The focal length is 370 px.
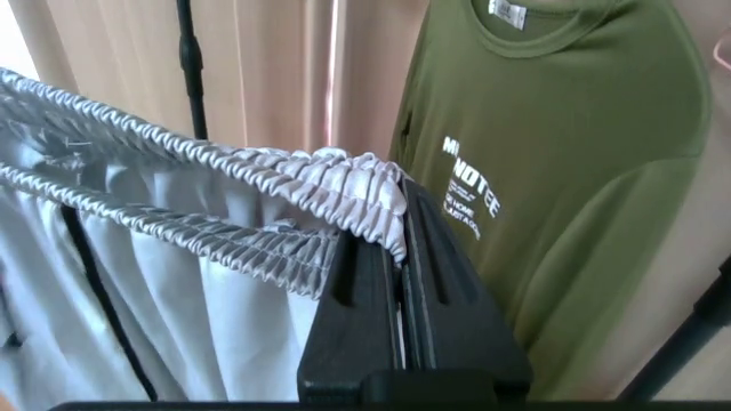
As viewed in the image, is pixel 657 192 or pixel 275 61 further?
pixel 275 61

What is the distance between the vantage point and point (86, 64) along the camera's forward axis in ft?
3.759

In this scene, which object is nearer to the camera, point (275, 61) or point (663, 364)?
point (663, 364)

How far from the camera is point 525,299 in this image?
0.292m

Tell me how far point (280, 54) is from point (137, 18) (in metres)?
0.450

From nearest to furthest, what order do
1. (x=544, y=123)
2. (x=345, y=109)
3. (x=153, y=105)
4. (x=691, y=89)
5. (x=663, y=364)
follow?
1. (x=691, y=89)
2. (x=544, y=123)
3. (x=663, y=364)
4. (x=345, y=109)
5. (x=153, y=105)

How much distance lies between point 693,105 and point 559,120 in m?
0.093

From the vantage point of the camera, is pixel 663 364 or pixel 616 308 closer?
pixel 616 308

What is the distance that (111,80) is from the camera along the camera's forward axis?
3.647 feet

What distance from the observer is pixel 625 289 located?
0.208 m

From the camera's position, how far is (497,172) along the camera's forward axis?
1.123 feet

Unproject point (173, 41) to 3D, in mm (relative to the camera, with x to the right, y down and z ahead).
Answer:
(-477, -416, 922)

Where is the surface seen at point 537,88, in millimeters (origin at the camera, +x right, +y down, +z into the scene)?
(131, -90, 280)

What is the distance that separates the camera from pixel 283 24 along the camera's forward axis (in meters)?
0.718

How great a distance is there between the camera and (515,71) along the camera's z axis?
30.7 centimetres

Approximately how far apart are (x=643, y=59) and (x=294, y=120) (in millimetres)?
724

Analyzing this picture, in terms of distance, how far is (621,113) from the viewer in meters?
0.206

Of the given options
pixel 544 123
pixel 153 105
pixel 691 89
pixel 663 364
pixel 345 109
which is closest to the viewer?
pixel 691 89

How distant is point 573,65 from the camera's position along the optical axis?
0.242 m

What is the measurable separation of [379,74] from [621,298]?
0.538 metres

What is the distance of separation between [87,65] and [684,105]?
1.460m

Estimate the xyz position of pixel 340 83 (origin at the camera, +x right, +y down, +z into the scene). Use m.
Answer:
(-0.039, -0.214, 0.644)
